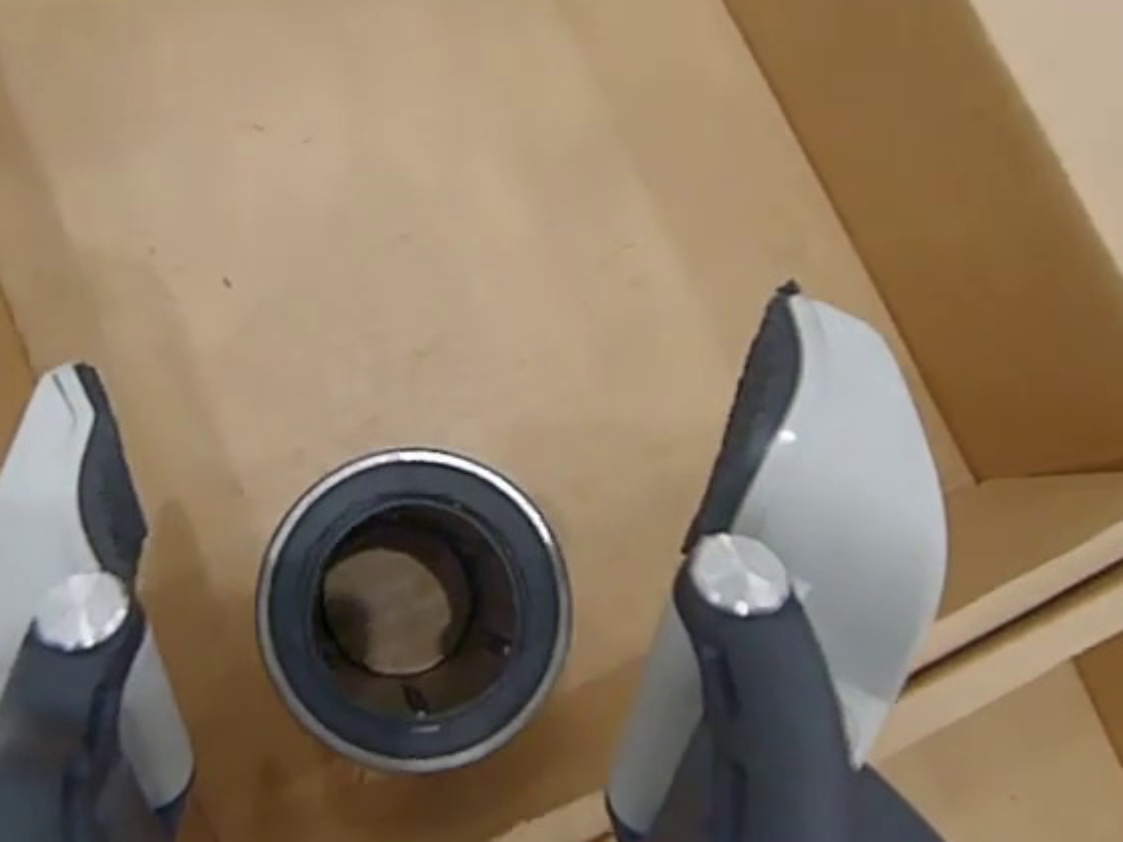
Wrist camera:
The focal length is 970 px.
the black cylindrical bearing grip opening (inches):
2
